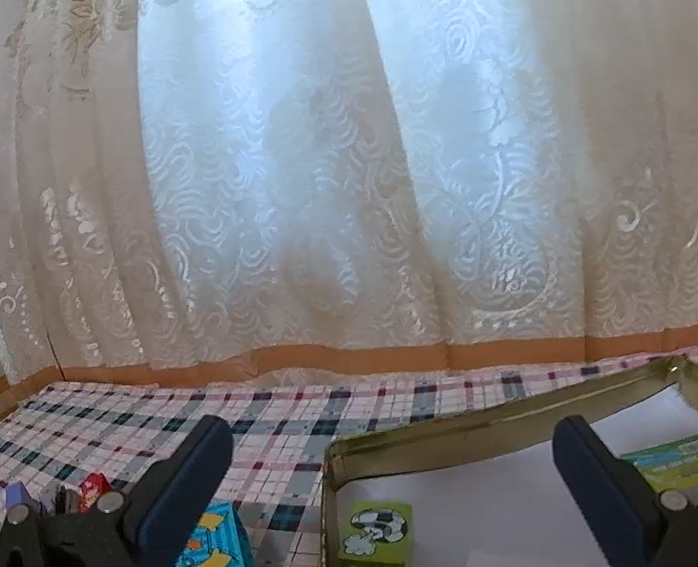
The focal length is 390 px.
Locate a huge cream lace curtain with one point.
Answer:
[371,130]

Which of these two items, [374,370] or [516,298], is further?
[374,370]

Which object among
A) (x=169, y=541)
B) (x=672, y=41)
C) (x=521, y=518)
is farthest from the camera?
(x=672, y=41)

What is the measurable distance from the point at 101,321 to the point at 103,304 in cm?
2.7

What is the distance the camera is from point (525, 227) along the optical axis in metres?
0.317

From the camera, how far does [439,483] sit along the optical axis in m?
0.220

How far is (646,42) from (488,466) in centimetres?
40.8

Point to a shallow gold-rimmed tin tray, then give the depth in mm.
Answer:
(466, 427), 228 mm

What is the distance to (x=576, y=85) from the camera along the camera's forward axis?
28.0 centimetres

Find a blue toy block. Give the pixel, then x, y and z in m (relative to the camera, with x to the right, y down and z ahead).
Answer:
[219,565], at (-0.072, 0.142, 0.152)

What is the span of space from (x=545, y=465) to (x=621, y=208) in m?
0.251

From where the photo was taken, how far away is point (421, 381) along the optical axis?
370mm

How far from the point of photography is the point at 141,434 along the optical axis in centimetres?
34.3

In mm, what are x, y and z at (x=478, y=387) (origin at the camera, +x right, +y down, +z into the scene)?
(122, 99, 342)

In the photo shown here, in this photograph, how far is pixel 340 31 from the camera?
0.297m

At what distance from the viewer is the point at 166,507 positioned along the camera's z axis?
0.066m

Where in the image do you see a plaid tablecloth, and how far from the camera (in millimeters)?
(105, 420), 374 millimeters

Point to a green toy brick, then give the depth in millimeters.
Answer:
[376, 539], 152 millimeters

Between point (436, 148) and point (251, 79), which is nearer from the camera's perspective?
point (436, 148)

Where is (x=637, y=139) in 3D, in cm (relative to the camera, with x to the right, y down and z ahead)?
(26.5, -14.4, 27.1)

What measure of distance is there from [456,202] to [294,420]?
25.0 centimetres

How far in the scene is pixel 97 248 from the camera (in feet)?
1.388
